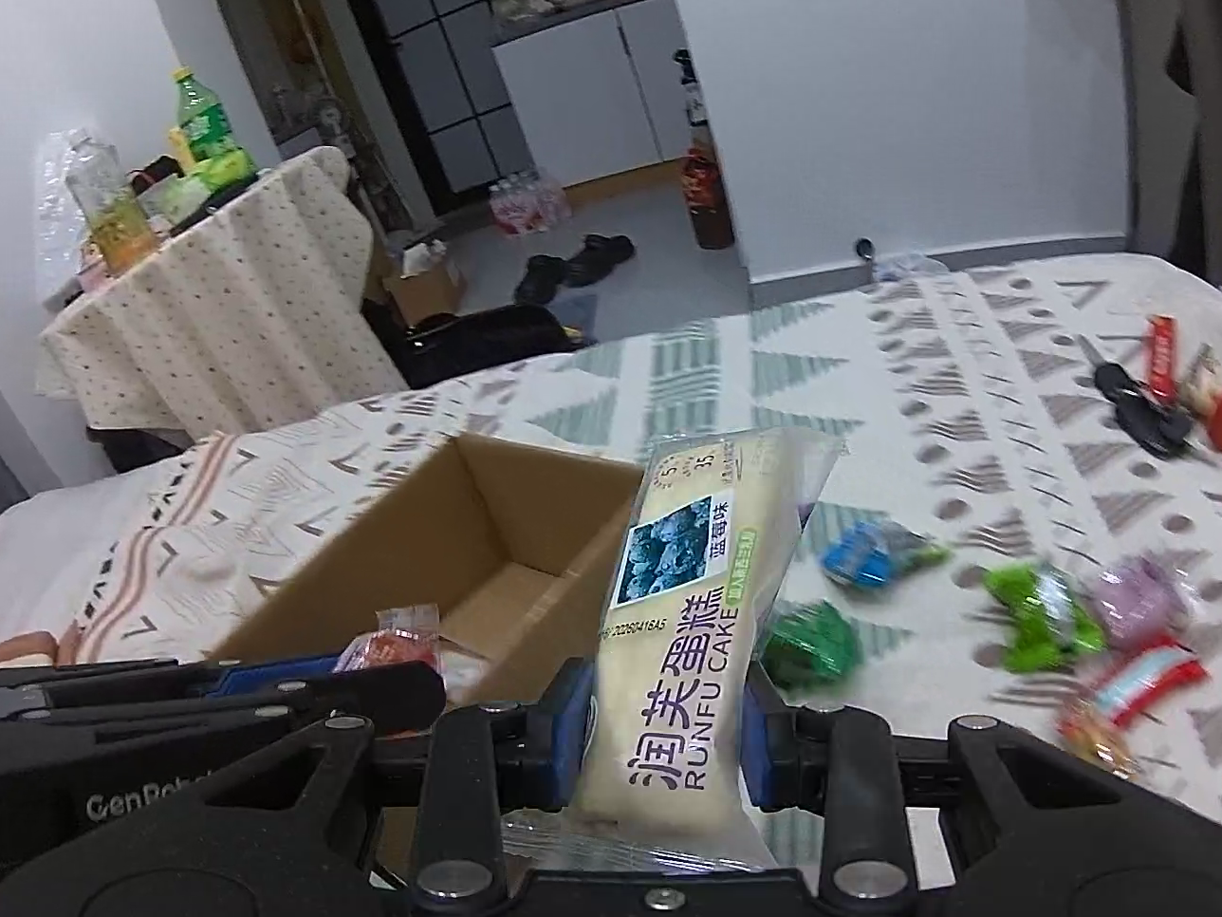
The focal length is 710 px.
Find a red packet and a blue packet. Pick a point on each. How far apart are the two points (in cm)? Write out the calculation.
Red packet: at (1138, 682), depth ≈ 24.2 cm
Blue packet: at (868, 553), depth ≈ 32.6 cm
Difference across the image ≈ 11.5 cm
Depth difference = 32.6 − 24.2 = 8.4 cm
Total distance = √(difference across the image² + depth difference²) = √(11.5² + 8.4²) = 14.2 cm
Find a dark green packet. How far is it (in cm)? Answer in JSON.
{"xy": [811, 644], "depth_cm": 29.4}
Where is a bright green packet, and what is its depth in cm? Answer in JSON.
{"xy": [1039, 620], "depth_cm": 27.5}
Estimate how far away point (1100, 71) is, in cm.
107.1
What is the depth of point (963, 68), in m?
1.142
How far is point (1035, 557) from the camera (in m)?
0.321
